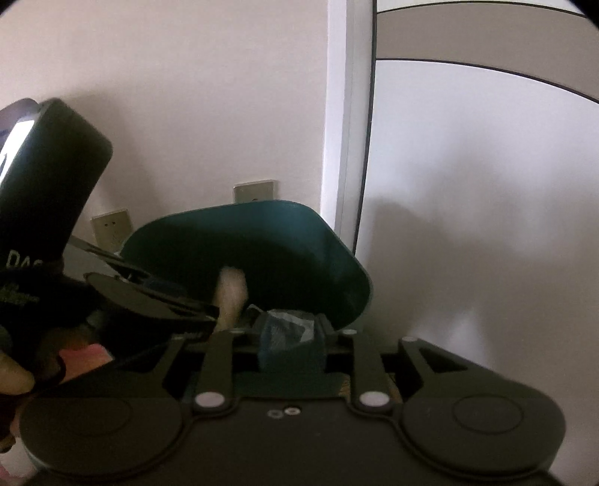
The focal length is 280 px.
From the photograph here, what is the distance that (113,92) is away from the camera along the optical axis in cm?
27.1

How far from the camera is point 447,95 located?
24.0 centimetres

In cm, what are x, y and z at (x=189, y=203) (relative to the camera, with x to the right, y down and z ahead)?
(-16.6, -8.9, 41.0)

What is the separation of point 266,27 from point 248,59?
0.201 ft

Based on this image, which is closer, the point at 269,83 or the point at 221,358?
the point at 221,358

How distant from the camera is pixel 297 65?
1.124 ft

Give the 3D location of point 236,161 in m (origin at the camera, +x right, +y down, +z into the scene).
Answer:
(-0.090, -0.150, 0.402)

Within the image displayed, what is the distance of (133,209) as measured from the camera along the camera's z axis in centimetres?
37.8

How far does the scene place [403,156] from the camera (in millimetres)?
344

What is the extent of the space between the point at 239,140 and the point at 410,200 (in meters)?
0.265

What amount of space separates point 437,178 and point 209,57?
1.145ft

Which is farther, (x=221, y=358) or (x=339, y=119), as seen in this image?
(x=339, y=119)

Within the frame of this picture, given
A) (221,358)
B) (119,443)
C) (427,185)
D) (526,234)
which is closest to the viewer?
(119,443)

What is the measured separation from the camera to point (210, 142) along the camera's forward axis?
370 mm

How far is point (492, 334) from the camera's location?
25.4 cm

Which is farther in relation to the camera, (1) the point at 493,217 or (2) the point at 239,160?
(2) the point at 239,160

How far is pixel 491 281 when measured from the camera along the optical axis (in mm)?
250

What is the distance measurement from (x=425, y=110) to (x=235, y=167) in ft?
0.946

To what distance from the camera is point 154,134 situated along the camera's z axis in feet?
1.087

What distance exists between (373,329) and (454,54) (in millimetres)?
487

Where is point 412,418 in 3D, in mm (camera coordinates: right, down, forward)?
(25, 34, 48)

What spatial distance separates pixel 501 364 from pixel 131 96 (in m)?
0.593

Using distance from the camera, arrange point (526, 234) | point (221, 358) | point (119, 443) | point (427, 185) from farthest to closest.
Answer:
point (427, 185), point (526, 234), point (221, 358), point (119, 443)
